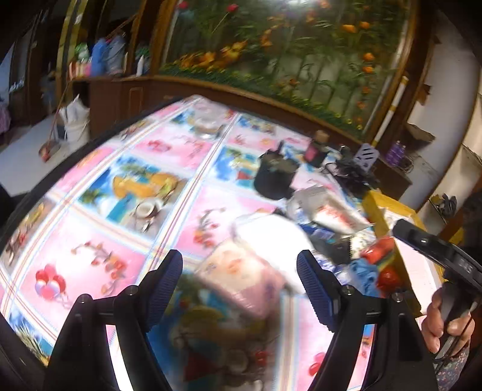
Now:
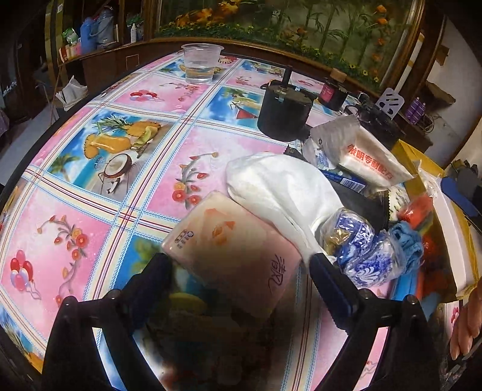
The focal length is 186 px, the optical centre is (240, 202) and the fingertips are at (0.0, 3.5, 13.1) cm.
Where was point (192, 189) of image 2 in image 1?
[208, 236]
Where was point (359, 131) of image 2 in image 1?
[329, 196]
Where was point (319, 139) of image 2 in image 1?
[300, 201]
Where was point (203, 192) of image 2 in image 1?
[216, 238]
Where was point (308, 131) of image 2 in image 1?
[292, 193]
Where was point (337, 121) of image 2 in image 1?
[313, 190]
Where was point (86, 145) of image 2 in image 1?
[115, 185]
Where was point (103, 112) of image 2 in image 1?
[125, 156]
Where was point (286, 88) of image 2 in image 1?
[277, 159]
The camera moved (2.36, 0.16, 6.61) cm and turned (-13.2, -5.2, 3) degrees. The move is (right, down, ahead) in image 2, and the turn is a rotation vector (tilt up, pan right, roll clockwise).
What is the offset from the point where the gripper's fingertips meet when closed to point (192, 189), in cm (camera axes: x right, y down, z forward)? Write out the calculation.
Match in image 1: (208, 236)
Lens distortion: small
Corrected for the turn = (208, 236) rotated by (13.2, 5.2, -3) degrees = (226, 194)
Disparity in x = 226 − 192 = 34 px
Pixels from centre = 226 − 240 = -14 px
Depth = (focal length × move right − pixels from centre × move ahead) / disparity = (186 × 2.36 − (-14) × 6.61) / 34 = (438.96 − (-92.54)) / 34 = 531.5 / 34 = 15.6 cm
Right of the camera = (x − centre x) × depth / focal length = (192 − 240) × 15.6 / 186 = -4.0 cm
Down from the camera = (y − centre y) × depth / focal length = (189 − 202) × 15.6 / 186 = -1.1 cm
Offset = (right, down, depth) − fingertips = (-4.0, -1.1, 15.6) − (0.0, 3.5, 13.1) = (-4.0, -4.6, 2.5) cm
If I closed now, would that point be between the fingertips? no
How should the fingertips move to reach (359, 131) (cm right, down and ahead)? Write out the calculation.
Match in image 1: (329, 196)
Lens distortion: too large to triangulate
Estimated depth ≈ 14.1 cm
Right of the camera ≈ 11.4 cm
Down from the camera ≈ -6.8 cm
Offset = (right, down, depth) − fingertips = (11.4, -6.8, 14.1) − (0.0, 3.5, 13.1) = (11.4, -10.3, 1.0) cm
If I closed now, would that point be between the fingertips? no
